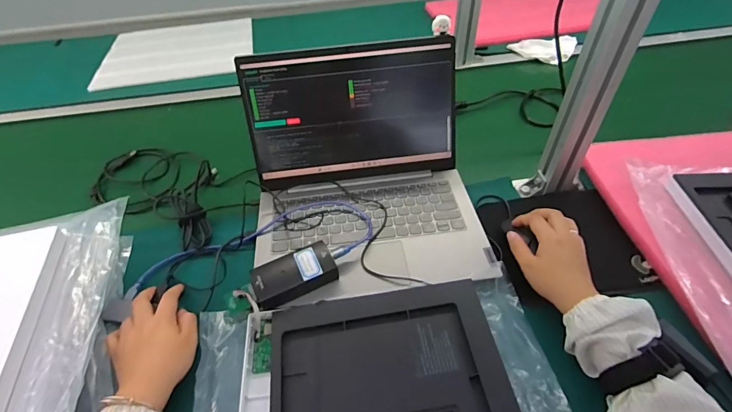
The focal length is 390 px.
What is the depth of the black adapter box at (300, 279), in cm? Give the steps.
Opposite edges: (253, 293), (334, 259)
True size ~ 11.1 cm
Size in the image = sqrt((334 - 253)**2 + (293 - 259)**2) = 88 px
Distance from the camera = focal length * true size / size in the image = 390 * 11.1 / 88 = 49.2 cm
